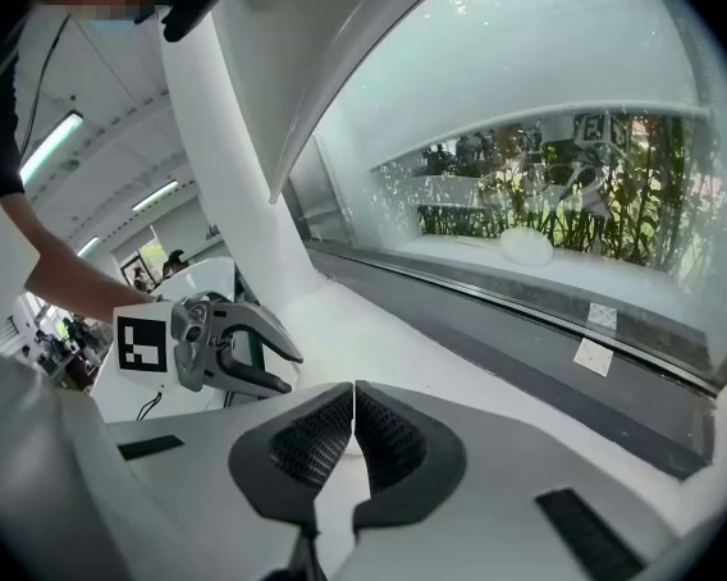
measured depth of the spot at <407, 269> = 44 cm
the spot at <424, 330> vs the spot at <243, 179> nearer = the spot at <424, 330>
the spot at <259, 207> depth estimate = 50 cm
